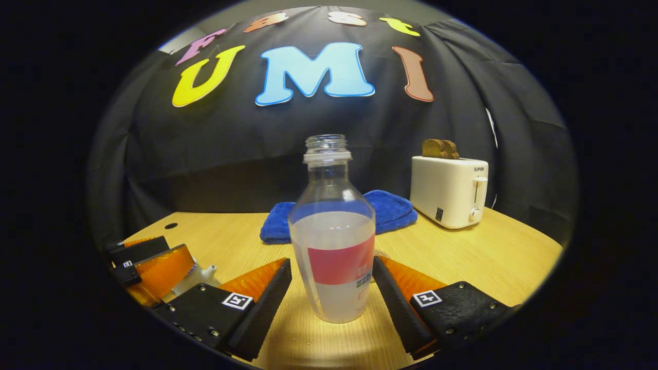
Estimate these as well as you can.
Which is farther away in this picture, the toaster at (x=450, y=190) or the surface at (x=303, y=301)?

toaster at (x=450, y=190)

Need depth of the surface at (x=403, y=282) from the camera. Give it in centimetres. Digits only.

8.9

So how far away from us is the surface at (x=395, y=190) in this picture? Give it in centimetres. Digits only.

48.1

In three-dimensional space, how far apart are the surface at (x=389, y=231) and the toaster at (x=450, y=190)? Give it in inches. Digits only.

6.2

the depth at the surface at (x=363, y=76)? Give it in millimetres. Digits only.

383

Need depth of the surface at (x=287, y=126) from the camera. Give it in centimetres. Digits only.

40.4

